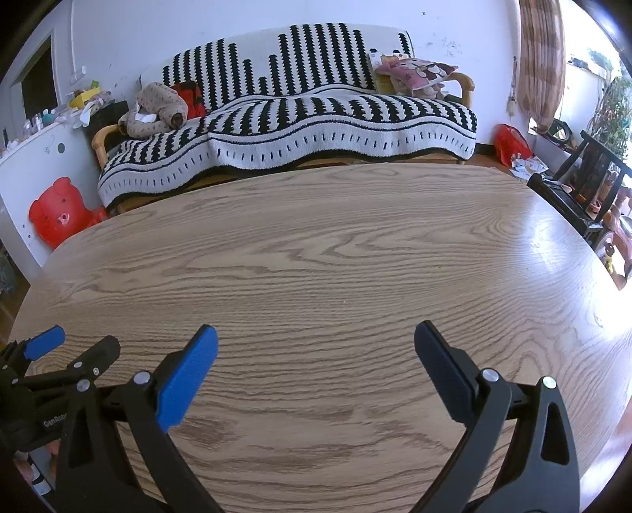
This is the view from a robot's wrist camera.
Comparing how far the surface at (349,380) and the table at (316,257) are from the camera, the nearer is the surface at (349,380).
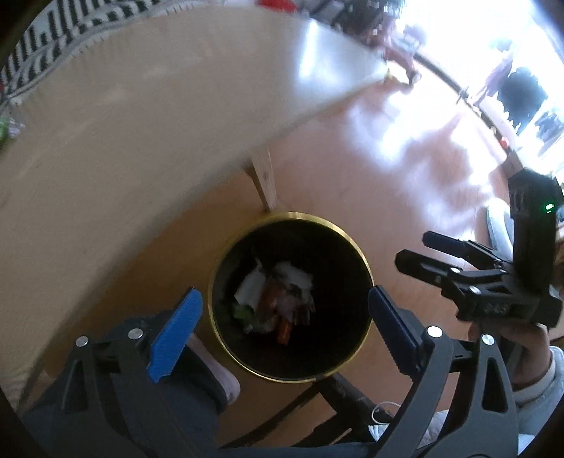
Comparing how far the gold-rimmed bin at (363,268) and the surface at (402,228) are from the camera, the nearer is the gold-rimmed bin at (363,268).
